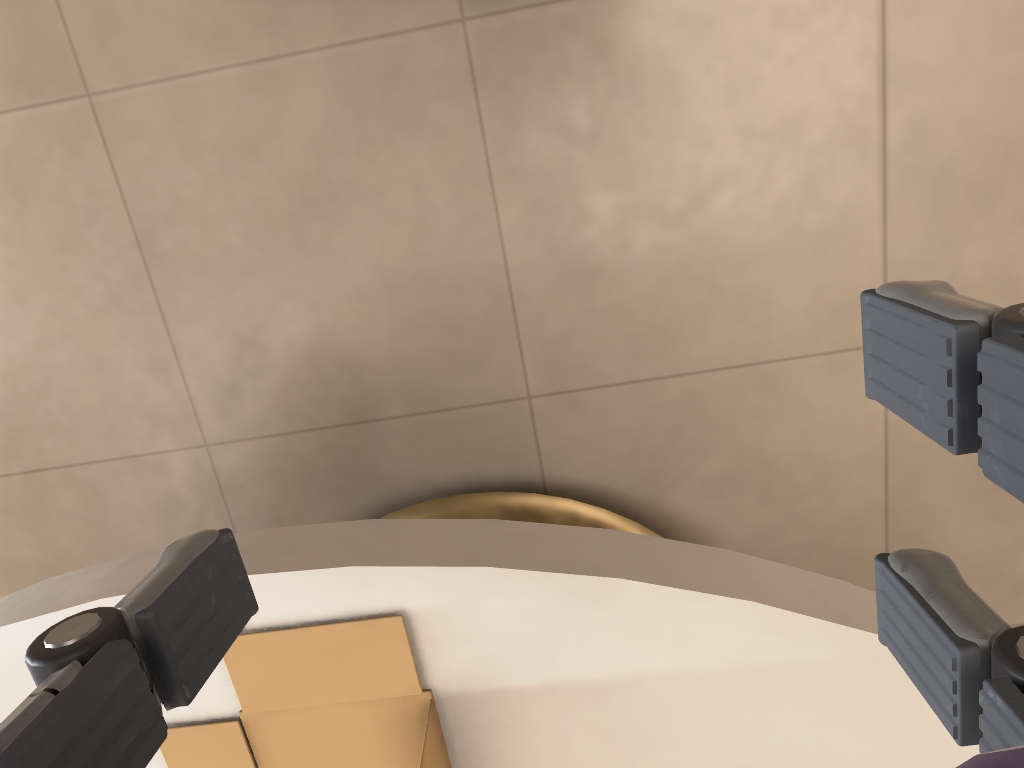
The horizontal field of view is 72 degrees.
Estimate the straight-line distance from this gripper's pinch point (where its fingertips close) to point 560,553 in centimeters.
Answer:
31.6

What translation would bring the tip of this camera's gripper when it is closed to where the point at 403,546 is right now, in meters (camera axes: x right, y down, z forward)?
(-0.076, 0.076, 0.309)

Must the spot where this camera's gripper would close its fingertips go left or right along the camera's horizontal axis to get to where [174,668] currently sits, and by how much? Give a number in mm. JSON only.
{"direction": "left", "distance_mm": 65}

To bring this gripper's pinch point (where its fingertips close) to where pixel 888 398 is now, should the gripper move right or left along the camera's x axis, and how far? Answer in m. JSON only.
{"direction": "right", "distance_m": 0.058}

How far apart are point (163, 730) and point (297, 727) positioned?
392 mm

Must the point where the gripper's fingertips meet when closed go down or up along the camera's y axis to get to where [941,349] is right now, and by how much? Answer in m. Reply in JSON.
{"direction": "up", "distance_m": 0.034}

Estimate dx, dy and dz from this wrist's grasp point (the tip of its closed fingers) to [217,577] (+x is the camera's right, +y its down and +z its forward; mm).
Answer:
(-65, 10, -4)

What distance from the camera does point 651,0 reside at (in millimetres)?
1025

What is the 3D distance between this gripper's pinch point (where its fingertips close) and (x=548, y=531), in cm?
33.7

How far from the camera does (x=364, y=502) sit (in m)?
1.309

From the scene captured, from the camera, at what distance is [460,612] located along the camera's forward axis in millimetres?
432

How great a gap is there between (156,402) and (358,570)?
99.4 cm

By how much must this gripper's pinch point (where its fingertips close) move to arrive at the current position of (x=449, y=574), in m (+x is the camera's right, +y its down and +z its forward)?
(-0.044, 0.088, 0.285)

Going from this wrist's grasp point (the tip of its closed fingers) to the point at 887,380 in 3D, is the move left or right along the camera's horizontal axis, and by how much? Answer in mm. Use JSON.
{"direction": "right", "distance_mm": 58}

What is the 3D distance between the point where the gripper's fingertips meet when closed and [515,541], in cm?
32.3

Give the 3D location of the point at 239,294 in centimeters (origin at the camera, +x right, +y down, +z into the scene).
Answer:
(-46.1, -15.1, 119.1)

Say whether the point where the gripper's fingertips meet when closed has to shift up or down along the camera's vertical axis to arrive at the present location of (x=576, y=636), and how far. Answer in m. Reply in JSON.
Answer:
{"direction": "down", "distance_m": 0.127}

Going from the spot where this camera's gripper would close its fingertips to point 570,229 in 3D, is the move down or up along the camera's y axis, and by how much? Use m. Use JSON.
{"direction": "up", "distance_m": 0.278}

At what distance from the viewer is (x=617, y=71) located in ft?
3.468

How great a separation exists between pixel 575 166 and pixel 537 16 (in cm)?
22.0
